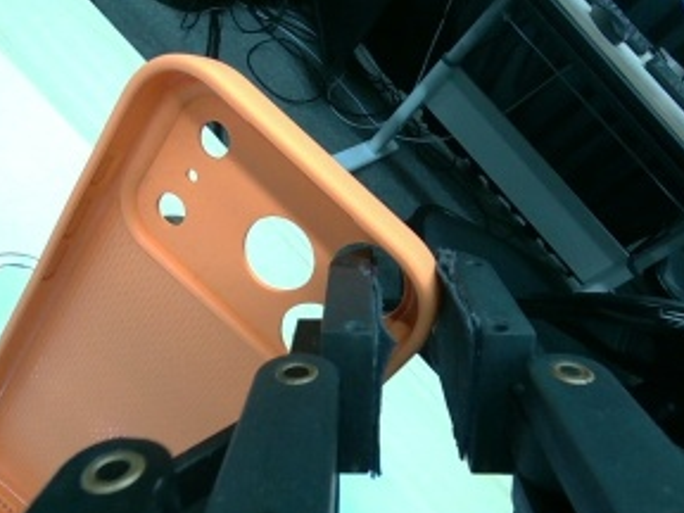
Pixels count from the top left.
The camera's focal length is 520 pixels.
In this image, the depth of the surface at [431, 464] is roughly 29.0 centimetres.
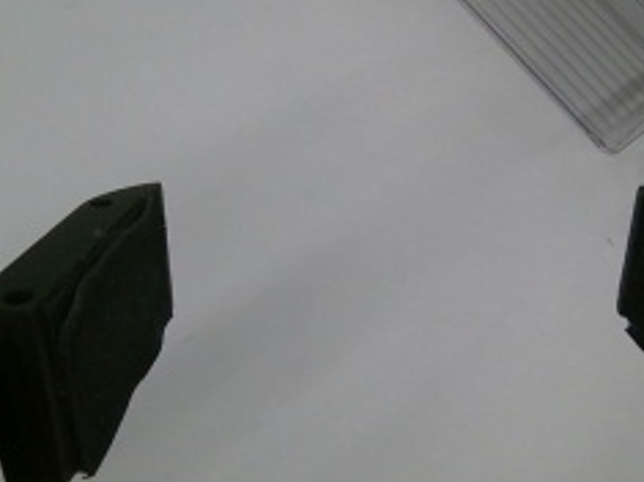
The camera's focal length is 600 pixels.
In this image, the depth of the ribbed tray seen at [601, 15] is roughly 35.0 centimetres.
